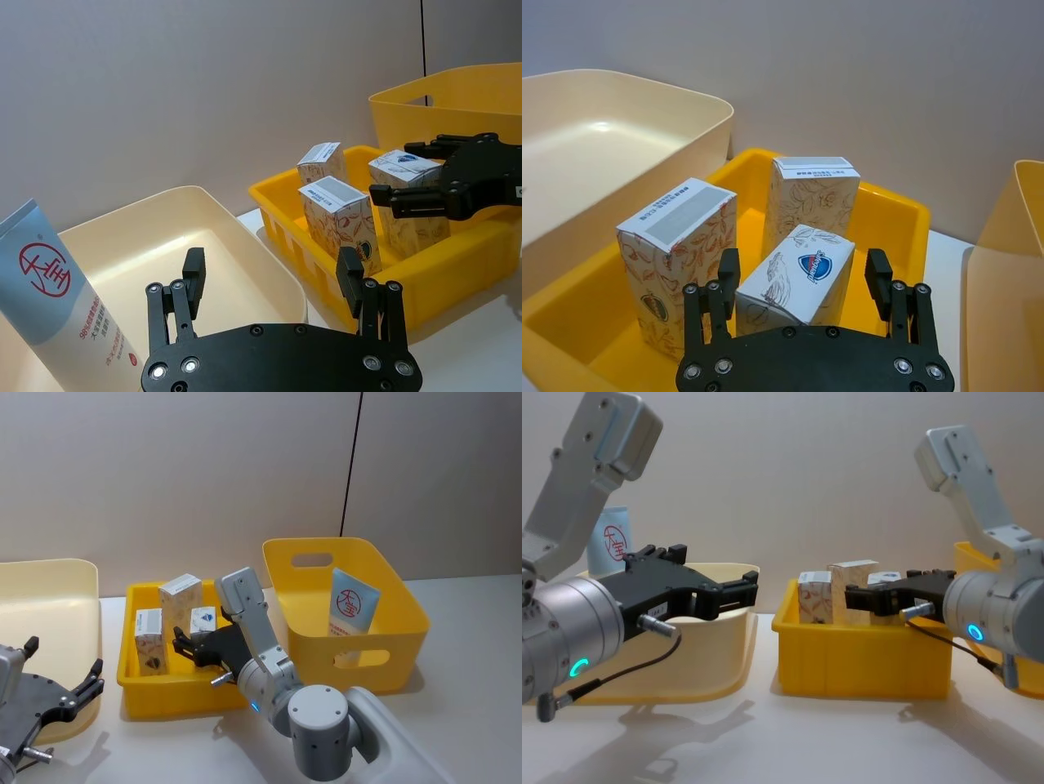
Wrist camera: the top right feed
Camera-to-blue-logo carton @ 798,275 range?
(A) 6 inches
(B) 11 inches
(A)
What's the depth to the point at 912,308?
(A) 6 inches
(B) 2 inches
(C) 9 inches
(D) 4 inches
(A)
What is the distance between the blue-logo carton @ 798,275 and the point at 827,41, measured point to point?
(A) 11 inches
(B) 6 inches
(A)
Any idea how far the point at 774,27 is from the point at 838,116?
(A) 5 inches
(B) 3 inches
(A)
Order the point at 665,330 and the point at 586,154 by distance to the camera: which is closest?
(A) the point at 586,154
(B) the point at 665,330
(B)
